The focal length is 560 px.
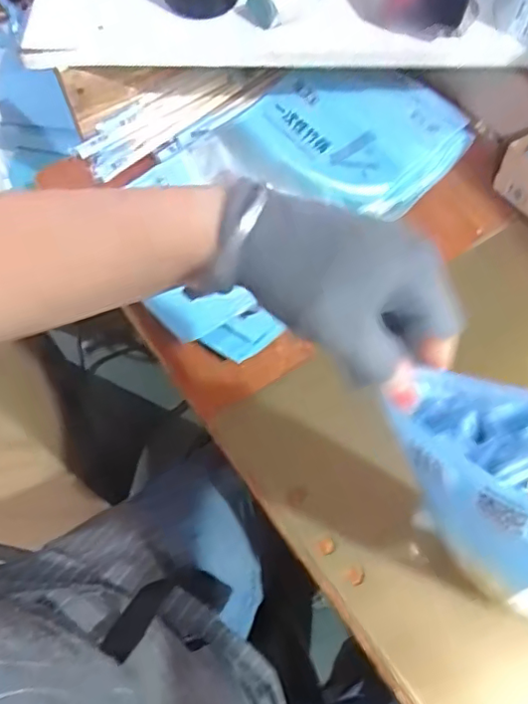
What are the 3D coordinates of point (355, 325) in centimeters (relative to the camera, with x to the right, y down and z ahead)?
(4.1, -1.2, 25.2)

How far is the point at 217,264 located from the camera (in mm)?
249

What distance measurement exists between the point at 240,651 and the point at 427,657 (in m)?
0.150

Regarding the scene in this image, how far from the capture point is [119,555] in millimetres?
492

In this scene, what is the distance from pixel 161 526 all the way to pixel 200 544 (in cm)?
4.1

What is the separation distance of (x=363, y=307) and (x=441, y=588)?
31.4cm

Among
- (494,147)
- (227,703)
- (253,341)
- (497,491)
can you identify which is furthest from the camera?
(494,147)

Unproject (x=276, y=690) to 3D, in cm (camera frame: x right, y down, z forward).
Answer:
(1.0, 26.8, 43.4)

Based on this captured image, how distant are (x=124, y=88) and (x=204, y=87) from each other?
0.095m

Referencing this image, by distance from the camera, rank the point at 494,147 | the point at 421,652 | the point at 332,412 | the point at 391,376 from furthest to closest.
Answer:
the point at 494,147
the point at 332,412
the point at 421,652
the point at 391,376

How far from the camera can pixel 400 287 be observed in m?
0.251

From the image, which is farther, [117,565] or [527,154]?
[527,154]

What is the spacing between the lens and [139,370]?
1148 millimetres

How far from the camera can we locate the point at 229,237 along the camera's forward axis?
0.796 ft

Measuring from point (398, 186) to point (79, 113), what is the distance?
0.374m

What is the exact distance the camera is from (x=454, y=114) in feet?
2.097

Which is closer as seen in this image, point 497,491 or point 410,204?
point 497,491

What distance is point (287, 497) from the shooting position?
489mm

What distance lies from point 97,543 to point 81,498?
32.2cm

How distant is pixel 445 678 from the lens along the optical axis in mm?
427

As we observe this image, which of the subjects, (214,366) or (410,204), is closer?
(214,366)

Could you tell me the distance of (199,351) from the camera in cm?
55.5

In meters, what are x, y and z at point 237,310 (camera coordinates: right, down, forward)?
(-0.027, -0.040, 0.562)
